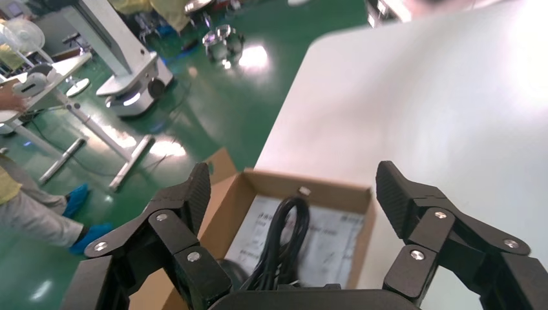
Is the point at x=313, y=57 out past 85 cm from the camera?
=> no
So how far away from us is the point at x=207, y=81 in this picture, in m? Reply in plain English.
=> The distance between the lens and the point at x=207, y=81 is 2.298 m.
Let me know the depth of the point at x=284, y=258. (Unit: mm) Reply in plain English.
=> The distance between the lens and the point at x=284, y=258 is 314 mm.
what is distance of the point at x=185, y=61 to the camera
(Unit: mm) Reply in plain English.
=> The z-distance from the camera to the point at x=185, y=61 is 2659 mm.
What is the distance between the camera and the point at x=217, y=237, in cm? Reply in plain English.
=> In this image, the depth of the point at x=217, y=237 is roughly 36.0 cm.
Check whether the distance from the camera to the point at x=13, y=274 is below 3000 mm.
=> yes
